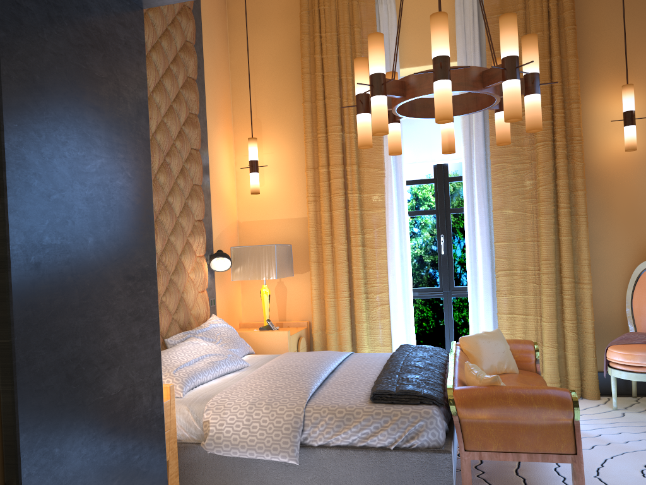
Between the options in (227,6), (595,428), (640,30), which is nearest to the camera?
(595,428)

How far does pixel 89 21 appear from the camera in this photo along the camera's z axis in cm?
147

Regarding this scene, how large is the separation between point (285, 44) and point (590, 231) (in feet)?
10.9

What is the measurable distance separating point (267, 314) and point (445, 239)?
6.00 feet

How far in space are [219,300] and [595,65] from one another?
3.87 meters

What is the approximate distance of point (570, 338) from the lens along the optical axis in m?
4.65

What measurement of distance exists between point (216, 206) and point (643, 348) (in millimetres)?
3670

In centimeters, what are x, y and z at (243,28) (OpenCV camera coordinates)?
(-79, -224, 555)

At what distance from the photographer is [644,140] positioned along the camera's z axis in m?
4.70

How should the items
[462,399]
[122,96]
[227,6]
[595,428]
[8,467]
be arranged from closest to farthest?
[8,467], [122,96], [462,399], [595,428], [227,6]

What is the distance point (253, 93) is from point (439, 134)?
1868mm

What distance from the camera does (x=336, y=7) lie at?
515cm

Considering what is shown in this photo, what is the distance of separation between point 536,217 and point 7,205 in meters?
4.39

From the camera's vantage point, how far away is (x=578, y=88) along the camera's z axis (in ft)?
15.2

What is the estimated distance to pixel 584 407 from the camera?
4.41 m

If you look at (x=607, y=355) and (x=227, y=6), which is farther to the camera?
(x=227, y=6)

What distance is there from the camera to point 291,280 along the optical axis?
17.9 ft

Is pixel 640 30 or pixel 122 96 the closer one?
pixel 122 96

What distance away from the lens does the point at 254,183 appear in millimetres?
5294

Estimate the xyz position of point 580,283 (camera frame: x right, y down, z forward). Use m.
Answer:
(2.16, 0.25, 4.68)

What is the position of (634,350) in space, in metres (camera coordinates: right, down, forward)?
(2.31, 0.71, 4.15)

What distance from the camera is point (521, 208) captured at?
189 inches

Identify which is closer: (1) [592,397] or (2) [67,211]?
(2) [67,211]
